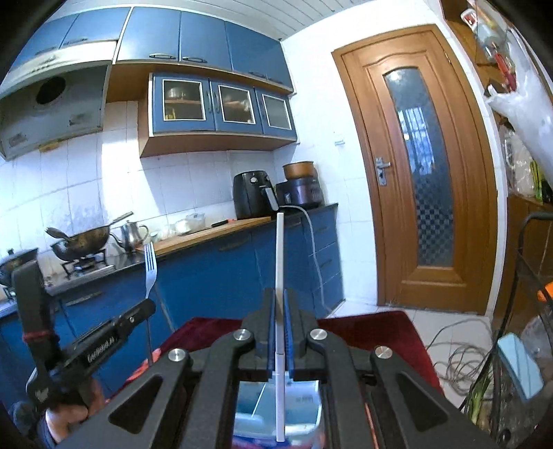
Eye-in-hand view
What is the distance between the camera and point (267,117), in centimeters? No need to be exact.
128 cm
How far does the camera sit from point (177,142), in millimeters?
976 mm
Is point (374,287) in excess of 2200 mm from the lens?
no
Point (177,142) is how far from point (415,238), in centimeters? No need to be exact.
151 cm
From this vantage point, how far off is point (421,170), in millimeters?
993 mm
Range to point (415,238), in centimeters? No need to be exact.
113 cm
